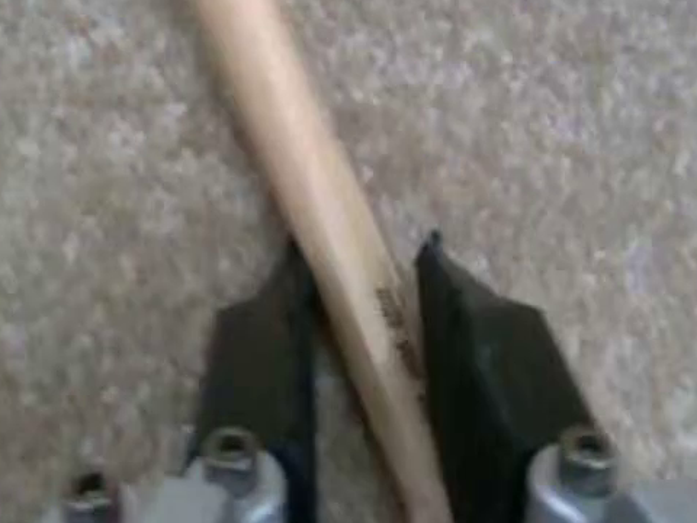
From this vantage point, how far off is point (111, 125)?
Answer: 13.0 centimetres
what is distance of point (28, 63) to the camera
Answer: 12.8 centimetres
Given point (48, 57) and point (452, 522), return the one closer to the camera.
Answer: point (452, 522)
